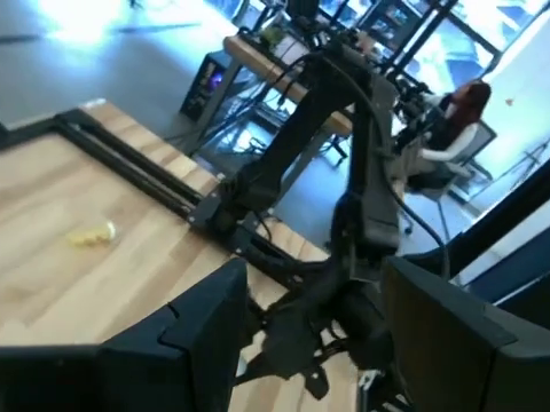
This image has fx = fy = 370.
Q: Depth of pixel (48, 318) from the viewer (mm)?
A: That's 461 mm.
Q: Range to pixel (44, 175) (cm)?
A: About 61.6 cm.
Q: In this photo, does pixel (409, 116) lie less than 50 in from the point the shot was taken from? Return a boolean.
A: False
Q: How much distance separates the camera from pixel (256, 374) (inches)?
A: About 17.2 in from the camera.
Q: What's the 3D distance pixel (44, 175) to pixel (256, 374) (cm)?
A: It's about 47.4 cm.
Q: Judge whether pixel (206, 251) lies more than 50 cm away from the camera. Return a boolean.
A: True
